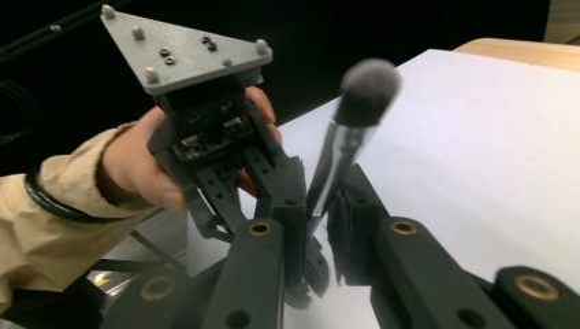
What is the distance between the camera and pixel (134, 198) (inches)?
Roughly 9.5 in.
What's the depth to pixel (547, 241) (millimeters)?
Roughly 211 mm.
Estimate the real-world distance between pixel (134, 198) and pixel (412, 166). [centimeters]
Roughly 27.6 cm.
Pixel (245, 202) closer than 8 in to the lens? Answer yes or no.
No.
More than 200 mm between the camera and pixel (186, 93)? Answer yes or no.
No.
